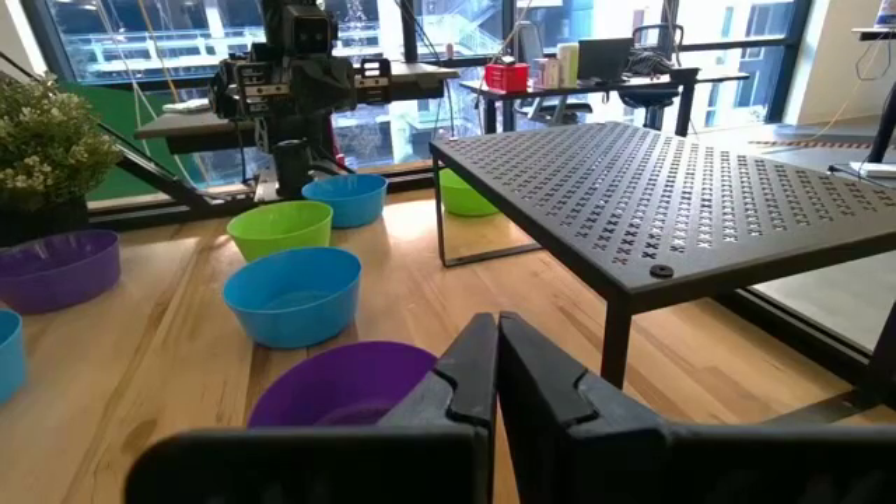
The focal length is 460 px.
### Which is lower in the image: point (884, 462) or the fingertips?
point (884, 462)

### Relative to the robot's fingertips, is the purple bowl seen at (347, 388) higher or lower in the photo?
lower

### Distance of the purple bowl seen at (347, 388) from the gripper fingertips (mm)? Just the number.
230

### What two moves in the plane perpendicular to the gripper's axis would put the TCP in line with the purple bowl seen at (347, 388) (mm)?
85 to the left and 140 down

